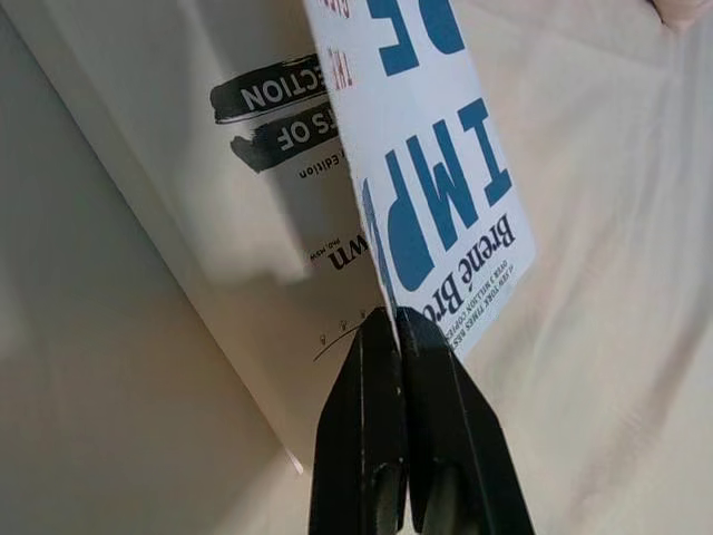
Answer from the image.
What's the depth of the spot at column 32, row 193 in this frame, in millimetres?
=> 92 mm
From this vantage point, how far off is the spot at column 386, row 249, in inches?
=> 4.4 in
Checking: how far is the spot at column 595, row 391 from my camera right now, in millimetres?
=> 217 mm
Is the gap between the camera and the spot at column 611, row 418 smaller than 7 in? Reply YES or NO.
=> NO
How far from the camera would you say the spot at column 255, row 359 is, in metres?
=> 0.105 m
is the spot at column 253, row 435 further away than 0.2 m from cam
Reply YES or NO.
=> NO
